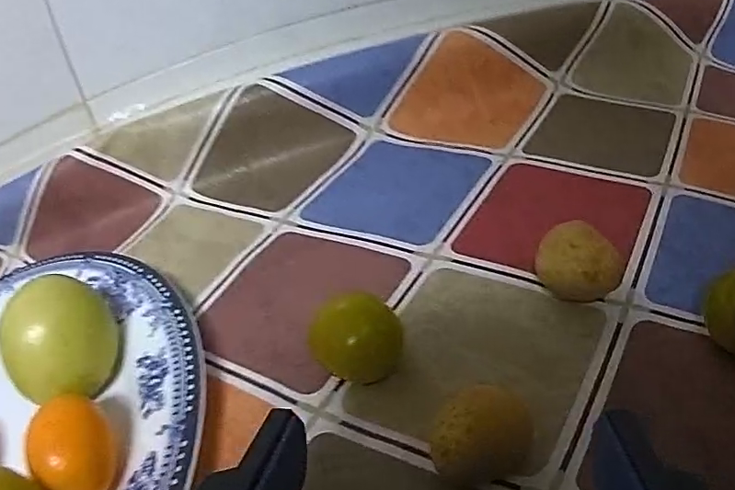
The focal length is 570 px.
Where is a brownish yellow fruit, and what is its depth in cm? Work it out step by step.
Position in the image: (482, 434)
Endpoints: (429, 448), (532, 420)
Size in the image = √((532 − 429)² + (448 − 420)²) = 107 px
Physical size ≈ 2.8 cm
Distance = focal length × physical size / size in the image = 570 × 2.8 / 107 = 14.9 cm
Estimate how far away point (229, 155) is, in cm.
26.8
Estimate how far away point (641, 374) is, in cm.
16.7
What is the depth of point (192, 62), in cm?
26.5
